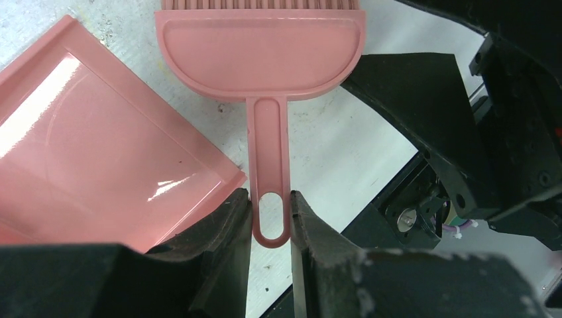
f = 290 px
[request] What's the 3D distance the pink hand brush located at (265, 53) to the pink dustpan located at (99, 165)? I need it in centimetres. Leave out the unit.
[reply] 12.9
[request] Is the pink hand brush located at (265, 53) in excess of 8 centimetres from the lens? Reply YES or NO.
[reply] YES
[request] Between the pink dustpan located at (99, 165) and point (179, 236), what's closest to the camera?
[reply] point (179, 236)
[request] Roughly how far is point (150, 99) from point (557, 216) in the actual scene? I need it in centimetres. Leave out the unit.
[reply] 31.8
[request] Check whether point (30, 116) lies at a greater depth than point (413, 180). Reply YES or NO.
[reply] NO
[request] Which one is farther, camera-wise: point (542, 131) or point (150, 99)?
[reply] point (150, 99)
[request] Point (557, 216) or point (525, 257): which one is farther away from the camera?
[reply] point (525, 257)
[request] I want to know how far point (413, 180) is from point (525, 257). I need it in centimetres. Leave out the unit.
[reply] 39.1
